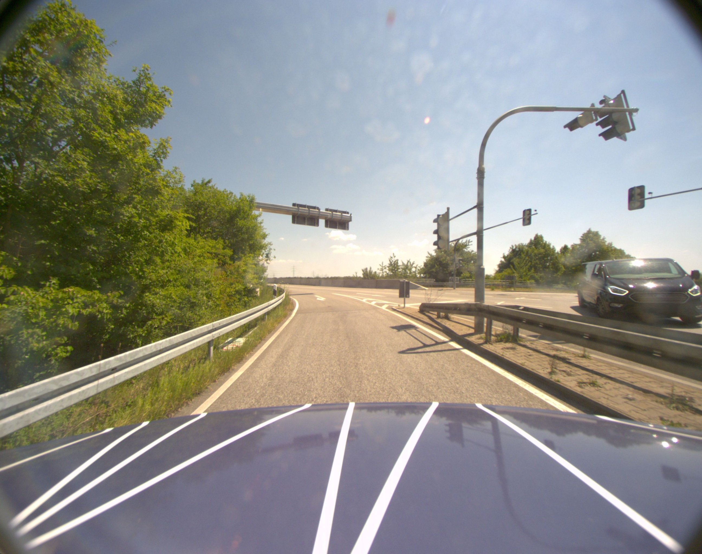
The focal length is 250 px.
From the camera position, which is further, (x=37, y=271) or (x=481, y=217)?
(x=481, y=217)

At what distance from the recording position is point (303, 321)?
9583mm

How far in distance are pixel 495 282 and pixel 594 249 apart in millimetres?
13899

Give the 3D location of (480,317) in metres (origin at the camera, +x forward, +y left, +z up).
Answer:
(5.26, -2.72, -0.81)

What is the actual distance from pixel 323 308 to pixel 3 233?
10.8 m

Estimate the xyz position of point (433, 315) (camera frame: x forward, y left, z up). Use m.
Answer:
(8.17, -2.69, -1.18)

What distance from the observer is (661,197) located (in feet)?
44.0

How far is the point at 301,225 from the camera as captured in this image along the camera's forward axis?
78.2ft

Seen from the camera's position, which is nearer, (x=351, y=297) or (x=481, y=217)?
(x=481, y=217)

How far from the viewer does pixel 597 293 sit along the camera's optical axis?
8.25 meters

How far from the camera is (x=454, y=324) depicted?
763 centimetres

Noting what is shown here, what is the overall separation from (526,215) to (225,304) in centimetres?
2289

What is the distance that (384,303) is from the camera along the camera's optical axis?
1461 centimetres

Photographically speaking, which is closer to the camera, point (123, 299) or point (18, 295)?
point (18, 295)

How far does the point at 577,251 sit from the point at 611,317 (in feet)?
106

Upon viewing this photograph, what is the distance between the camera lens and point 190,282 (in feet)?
21.0

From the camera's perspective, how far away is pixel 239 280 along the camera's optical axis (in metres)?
10.8

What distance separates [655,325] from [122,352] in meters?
13.3

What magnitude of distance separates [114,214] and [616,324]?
12.7m

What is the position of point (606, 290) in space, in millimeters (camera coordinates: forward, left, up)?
(8072, -8329, -359)

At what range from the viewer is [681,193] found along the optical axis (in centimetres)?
1272

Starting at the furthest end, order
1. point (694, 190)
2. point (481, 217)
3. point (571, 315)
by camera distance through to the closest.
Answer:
1. point (694, 190)
2. point (571, 315)
3. point (481, 217)

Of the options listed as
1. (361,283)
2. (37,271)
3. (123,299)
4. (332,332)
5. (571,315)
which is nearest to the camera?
(37,271)
